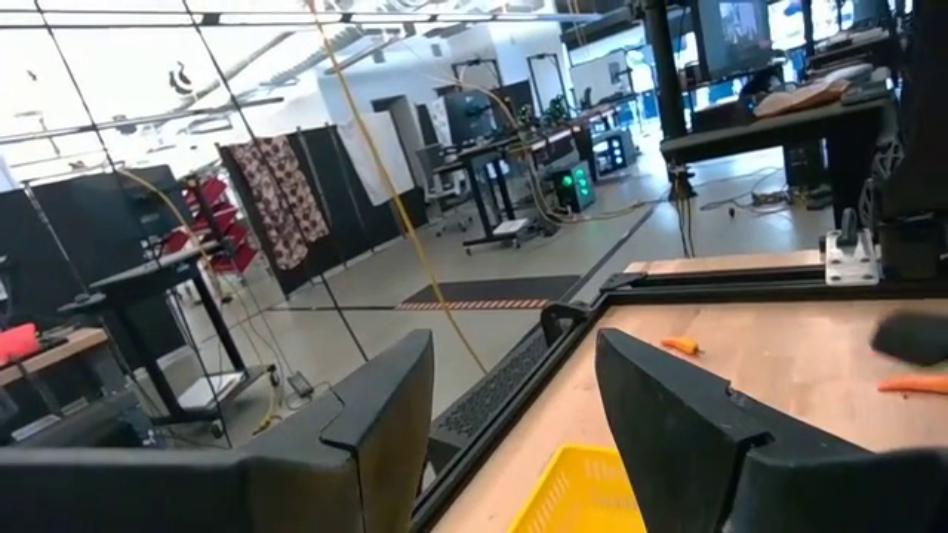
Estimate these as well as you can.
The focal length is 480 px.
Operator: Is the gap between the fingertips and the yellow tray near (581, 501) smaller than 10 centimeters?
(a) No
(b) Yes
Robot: (a)
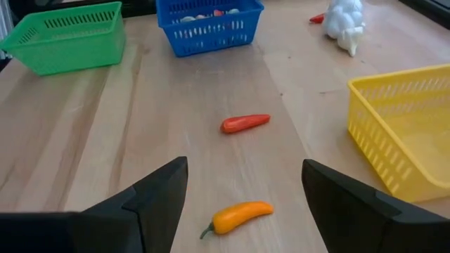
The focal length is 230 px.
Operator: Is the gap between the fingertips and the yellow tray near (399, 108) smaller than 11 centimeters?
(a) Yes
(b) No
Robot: (b)
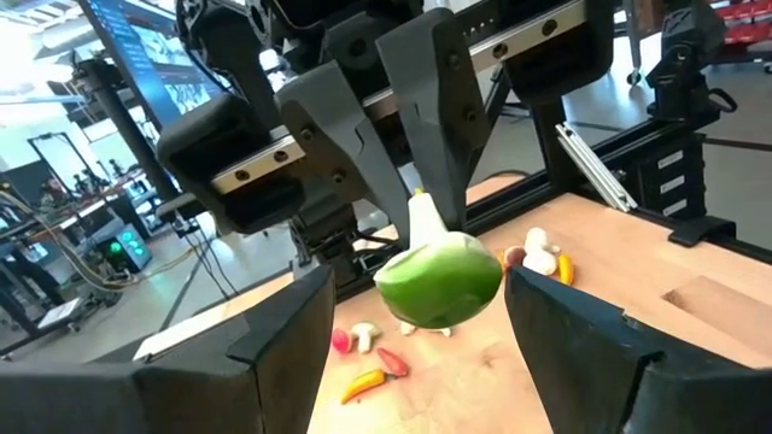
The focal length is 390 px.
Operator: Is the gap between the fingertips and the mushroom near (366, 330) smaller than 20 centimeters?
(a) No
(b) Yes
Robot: (a)
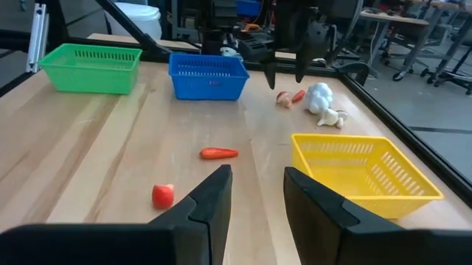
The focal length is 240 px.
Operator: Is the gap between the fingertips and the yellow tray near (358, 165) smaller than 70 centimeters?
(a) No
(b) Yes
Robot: (b)
